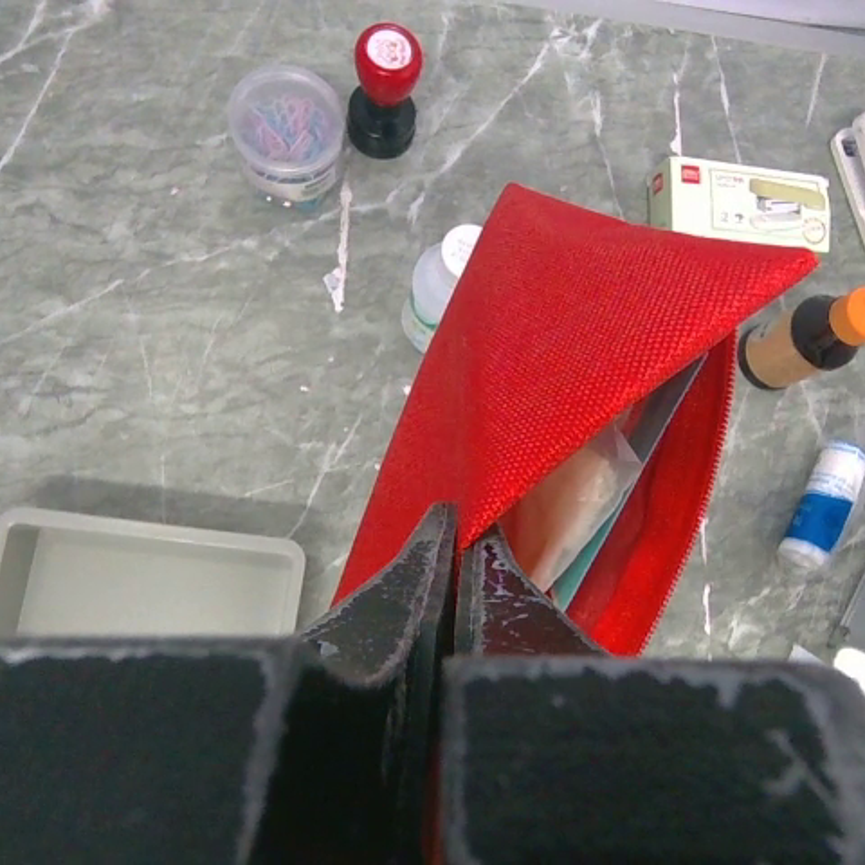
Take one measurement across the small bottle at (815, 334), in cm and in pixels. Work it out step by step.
Real size ≈ 4.2 cm
Edges: (804, 302), (828, 370)
Size in pixels = sqrt((828 - 804)^2 + (370 - 302)^2) = 72 px
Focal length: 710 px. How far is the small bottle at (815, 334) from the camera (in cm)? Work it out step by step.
Depth = focal length * real size / size in pixels = 710 * 4.2 / 72 = 41.4 cm
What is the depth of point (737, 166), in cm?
44.6
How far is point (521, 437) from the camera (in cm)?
12.6
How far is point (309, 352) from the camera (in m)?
0.41
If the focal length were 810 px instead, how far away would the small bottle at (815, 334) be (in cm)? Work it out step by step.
Depth = focal length * real size / size in pixels = 810 * 4.2 / 72 = 47.2 cm
